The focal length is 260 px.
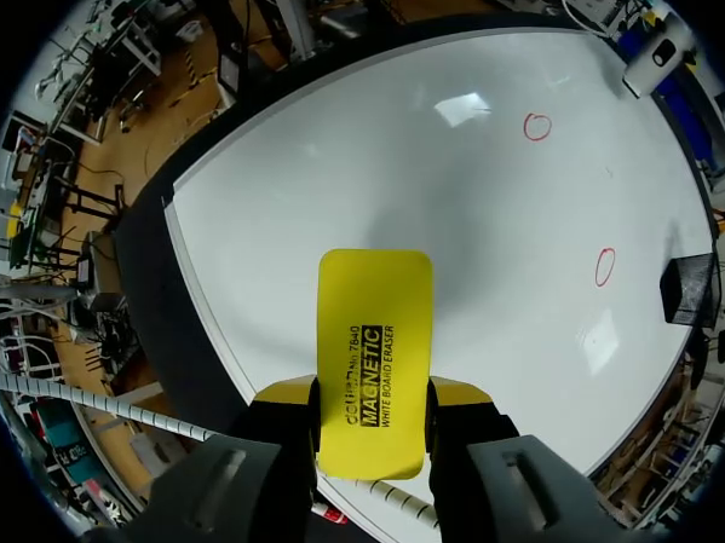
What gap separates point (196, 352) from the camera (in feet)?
0.686

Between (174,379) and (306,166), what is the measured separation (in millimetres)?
269

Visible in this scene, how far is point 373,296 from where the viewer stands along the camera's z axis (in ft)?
0.306

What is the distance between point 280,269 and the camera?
200 mm

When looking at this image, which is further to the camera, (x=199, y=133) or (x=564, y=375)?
(x=199, y=133)

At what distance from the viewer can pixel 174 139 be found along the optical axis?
113.6 cm

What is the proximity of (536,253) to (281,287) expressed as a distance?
8.46 inches

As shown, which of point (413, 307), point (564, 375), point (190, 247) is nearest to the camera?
point (413, 307)

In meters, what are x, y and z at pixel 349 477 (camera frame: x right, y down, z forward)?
(-0.007, 0.088, 0.083)

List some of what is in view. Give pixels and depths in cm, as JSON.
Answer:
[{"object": "eraser", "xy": [373, 360], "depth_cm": 9.0}]

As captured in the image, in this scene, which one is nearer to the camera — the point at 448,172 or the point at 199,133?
the point at 448,172

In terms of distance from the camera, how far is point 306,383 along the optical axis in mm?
89

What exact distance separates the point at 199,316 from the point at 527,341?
0.975ft

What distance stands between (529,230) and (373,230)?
0.133 metres

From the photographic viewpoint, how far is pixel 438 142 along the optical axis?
0.631 ft

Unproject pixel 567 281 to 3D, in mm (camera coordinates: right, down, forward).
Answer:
(182, 9, 174)

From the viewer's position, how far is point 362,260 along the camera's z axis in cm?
9.6

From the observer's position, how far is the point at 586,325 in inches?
6.64
